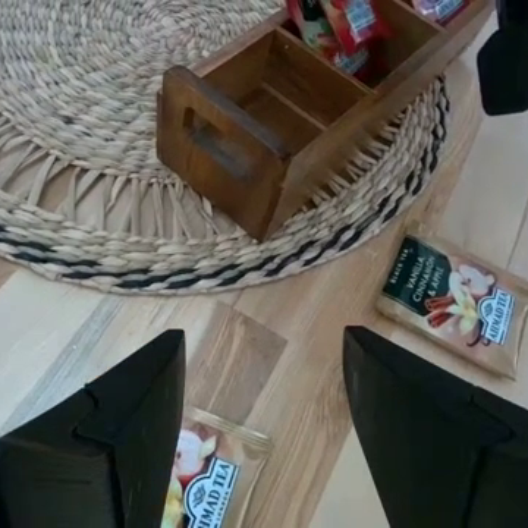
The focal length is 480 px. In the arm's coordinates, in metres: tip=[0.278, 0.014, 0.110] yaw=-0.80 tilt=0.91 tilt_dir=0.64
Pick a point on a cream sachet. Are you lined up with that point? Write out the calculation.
Cream sachet: at (200, 473)
Spot straight below the gripper: (205, 446)
Error right in the image ≈ -0.001 m
Error up in the image ≈ -0.010 m
Image right, in the arm's axes = (cos(yaw), sin(yaw)) = (cos(-0.80), sin(-0.80)) = (0.697, -0.717)
Image up, in the arm's axes = (-sin(yaw), cos(yaw)) = (0.717, 0.697)
Move = error right · image right + error up · image up = -0.001 · (0.697, -0.717) + (-0.010) · (0.717, 0.697) = (-0.008, -0.006) m
New position = tip + move = (0.278, 0.014) + (-0.008, -0.006) = (0.270, 0.008) m
Length of the move = √((-0.008)² + (-0.006)²) = 0.010 m
Lined up (within 0.02 m)? 0.010 < 0.02, so yes
